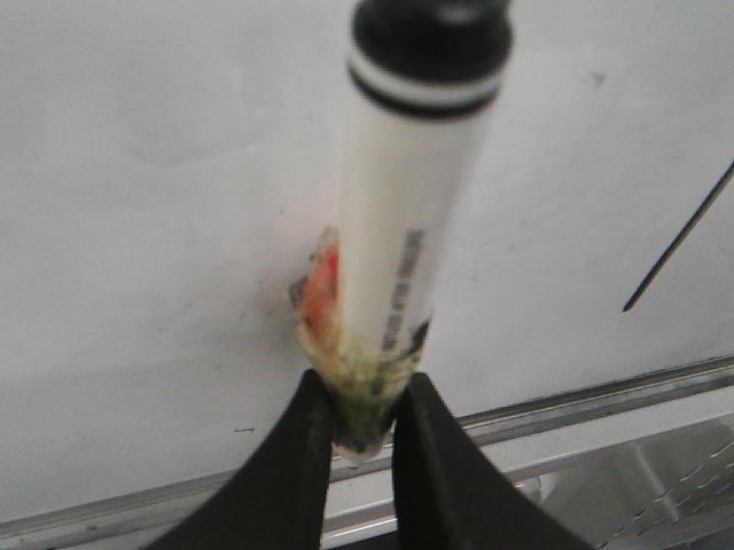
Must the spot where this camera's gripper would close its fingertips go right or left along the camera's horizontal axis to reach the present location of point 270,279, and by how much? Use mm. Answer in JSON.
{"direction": "left", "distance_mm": 20}

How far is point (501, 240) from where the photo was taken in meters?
0.128

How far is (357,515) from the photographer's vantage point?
23.6 cm

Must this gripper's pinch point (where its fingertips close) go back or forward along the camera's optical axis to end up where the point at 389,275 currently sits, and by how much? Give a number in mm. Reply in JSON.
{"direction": "back", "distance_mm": 23}

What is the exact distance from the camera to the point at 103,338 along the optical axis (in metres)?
0.118

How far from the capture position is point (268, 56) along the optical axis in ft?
0.268

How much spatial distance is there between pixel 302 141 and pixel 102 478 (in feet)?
0.419

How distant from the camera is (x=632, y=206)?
0.131 metres

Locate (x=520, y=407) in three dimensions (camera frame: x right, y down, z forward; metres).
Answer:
(0.055, 0.056, 0.204)

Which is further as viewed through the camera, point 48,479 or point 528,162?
point 48,479

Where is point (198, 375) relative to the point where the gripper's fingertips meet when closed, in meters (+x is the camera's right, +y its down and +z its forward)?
(-0.040, -0.003, 0.020)

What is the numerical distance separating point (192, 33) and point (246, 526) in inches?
2.45

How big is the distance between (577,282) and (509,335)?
0.97 inches

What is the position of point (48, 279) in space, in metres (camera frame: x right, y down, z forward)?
(-0.057, 0.005, 0.103)

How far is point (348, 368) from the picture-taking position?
101mm

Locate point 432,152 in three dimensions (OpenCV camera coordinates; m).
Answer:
(0.010, -0.015, 0.086)

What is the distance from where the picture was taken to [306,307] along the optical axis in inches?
4.31

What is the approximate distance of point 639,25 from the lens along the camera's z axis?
0.309ft

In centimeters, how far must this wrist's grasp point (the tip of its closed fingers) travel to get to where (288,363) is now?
3.3

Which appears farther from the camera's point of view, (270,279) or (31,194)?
(270,279)

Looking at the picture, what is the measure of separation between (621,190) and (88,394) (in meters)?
0.129

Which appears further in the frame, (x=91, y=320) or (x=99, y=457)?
(x=99, y=457)

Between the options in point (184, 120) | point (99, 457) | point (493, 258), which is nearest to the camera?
point (184, 120)

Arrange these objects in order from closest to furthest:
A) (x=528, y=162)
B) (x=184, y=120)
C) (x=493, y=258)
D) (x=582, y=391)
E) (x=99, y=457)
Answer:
(x=184, y=120), (x=528, y=162), (x=493, y=258), (x=99, y=457), (x=582, y=391)

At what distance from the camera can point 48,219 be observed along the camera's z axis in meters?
0.093

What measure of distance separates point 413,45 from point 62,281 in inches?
2.96

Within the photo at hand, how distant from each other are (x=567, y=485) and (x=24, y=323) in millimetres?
273
